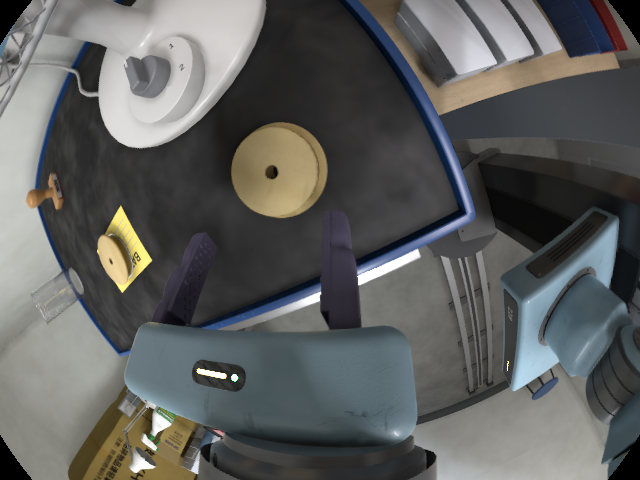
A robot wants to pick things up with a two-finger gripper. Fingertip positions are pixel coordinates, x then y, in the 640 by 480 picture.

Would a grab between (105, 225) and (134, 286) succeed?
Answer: Yes

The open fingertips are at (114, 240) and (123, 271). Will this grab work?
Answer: No

